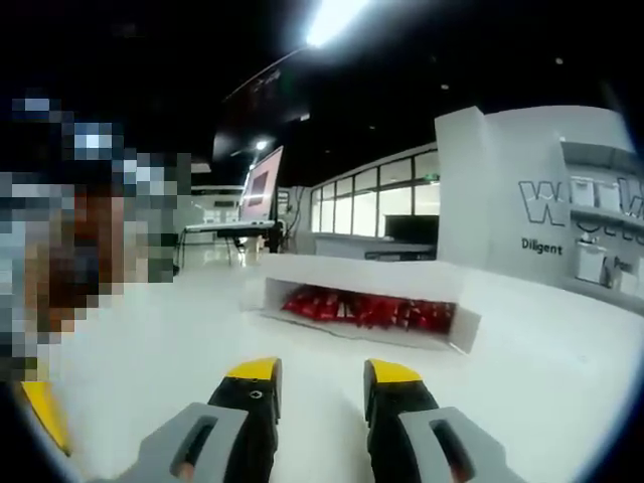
The segment joining the surface at (316, 222) and the surface at (462, 364) has a length of 510.4 centimeters.
Checking the surface at (190, 384) against the surface at (374, 203), the one with less depth is the surface at (190, 384).
The distance separating the surface at (190, 384) and the surface at (350, 333) is roughly 17.3 centimeters.
In this image, the depth of the surface at (350, 333) is roughly 22.8 centimeters.
The surface at (362, 360) sits 17.8 centimeters from the camera.
Depth comparison of the surface at (462, 364) and the surface at (316, 222): the farther is the surface at (316, 222).
